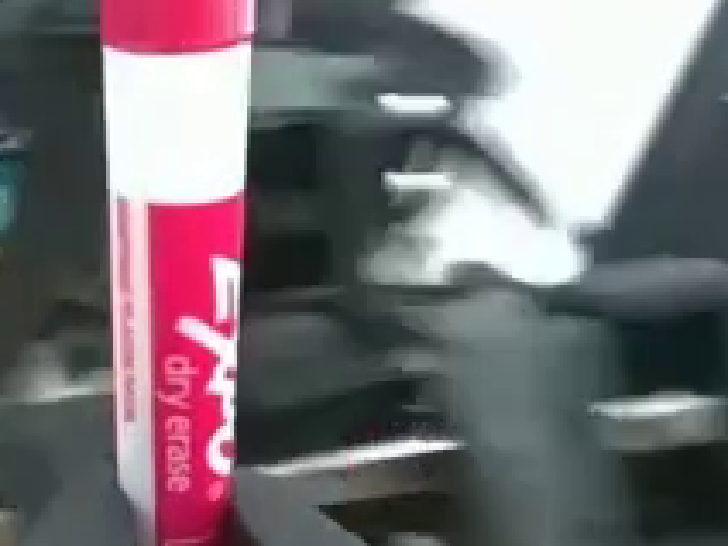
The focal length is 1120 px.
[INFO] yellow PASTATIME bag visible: 0
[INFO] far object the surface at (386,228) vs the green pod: No green pod in view
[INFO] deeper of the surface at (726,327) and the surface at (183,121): The surface at (726,327)
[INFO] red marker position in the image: (173,224)
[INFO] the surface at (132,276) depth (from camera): 8.7 centimetres
